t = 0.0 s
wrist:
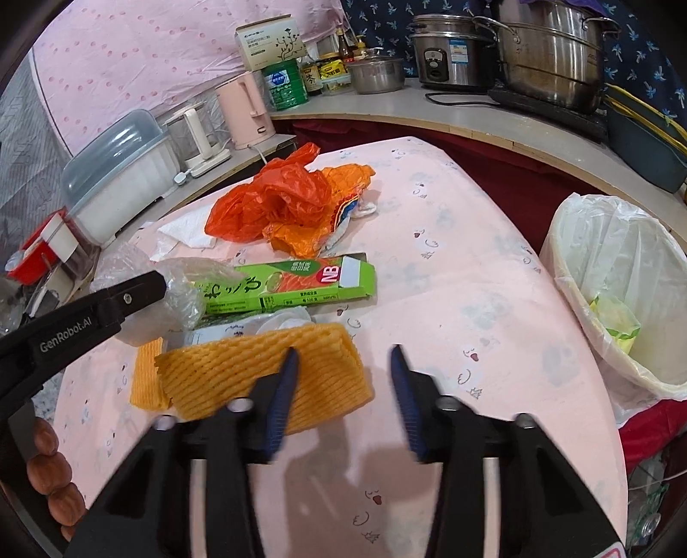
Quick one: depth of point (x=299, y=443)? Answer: About 5.7 inches
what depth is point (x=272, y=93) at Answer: About 27.9 inches
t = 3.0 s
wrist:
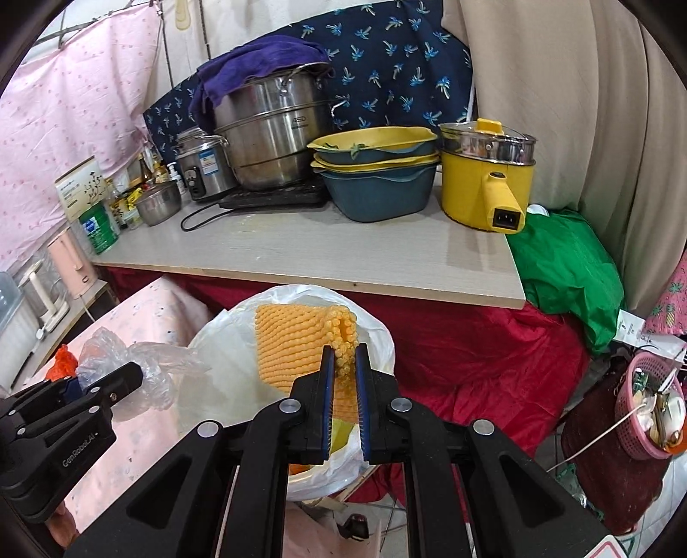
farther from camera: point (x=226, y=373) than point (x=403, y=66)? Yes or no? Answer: No
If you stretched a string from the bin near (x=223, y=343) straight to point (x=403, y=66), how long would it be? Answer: About 30.6 inches
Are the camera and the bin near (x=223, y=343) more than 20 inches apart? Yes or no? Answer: No
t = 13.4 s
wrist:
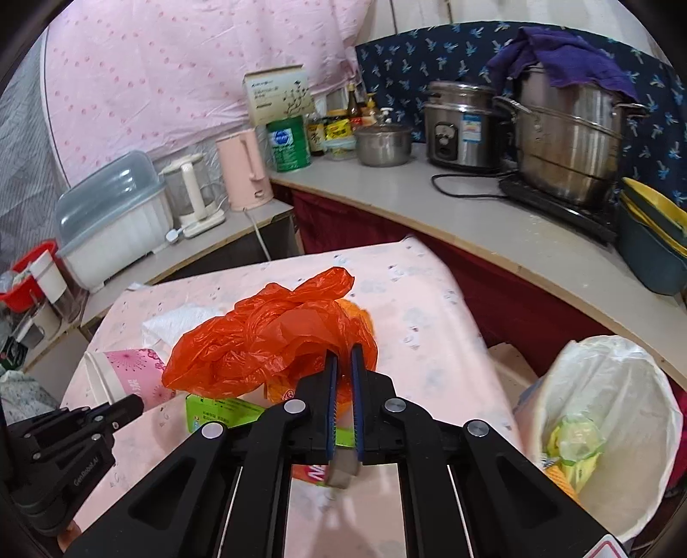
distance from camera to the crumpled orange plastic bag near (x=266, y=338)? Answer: About 5.2 inches
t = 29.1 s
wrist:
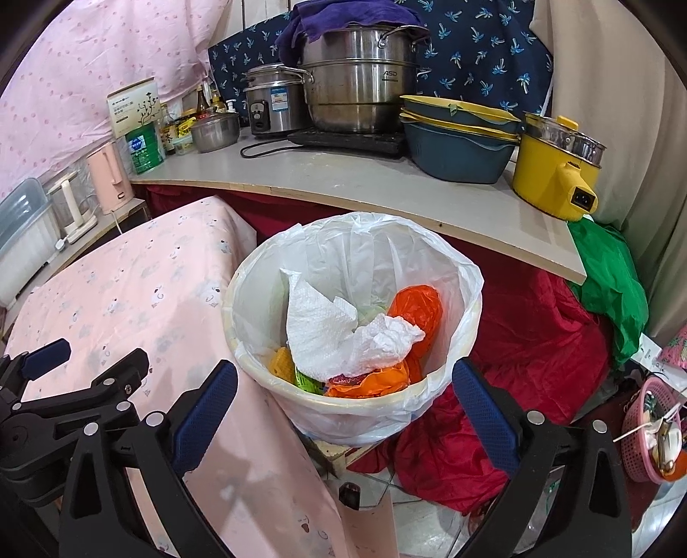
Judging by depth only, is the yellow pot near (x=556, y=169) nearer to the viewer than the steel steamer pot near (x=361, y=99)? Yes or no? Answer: Yes
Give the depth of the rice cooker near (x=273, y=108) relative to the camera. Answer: About 25.0 inches
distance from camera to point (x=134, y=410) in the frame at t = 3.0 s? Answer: About 5.0 inches
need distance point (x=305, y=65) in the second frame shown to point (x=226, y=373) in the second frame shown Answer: About 20.9 inches
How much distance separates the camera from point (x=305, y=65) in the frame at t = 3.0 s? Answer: About 13.7 inches
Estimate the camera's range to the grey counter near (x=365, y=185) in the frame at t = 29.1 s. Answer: About 15.7 inches
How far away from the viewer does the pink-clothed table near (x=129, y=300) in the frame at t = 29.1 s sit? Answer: About 10.7 inches
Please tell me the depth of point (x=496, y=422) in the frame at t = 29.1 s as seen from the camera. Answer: About 2.6 inches
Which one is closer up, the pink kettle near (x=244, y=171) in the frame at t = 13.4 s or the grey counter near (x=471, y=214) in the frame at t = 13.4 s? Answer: The grey counter
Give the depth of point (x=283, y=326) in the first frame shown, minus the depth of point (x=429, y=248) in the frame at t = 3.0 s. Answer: -8.6 inches
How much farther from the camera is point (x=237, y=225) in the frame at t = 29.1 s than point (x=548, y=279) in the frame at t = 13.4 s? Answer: 8.0 inches
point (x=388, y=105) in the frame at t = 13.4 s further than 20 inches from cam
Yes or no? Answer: Yes
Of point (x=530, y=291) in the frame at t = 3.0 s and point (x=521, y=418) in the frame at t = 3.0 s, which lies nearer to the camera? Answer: Point (x=530, y=291) in the frame at t = 3.0 s
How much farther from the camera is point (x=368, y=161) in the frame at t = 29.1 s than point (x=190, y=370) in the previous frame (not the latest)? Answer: 13.9 inches
